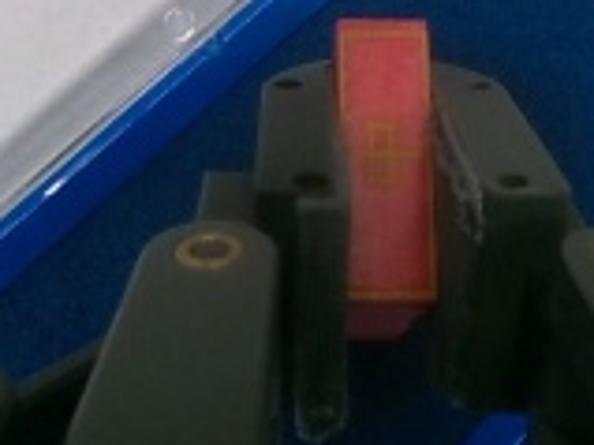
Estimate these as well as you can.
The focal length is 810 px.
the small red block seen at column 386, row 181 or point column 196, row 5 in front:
the small red block seen at column 386, row 181
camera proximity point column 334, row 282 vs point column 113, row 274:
point column 334, row 282
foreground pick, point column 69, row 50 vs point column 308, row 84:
point column 308, row 84
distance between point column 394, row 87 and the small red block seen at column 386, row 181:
13 mm
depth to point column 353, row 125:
105 mm
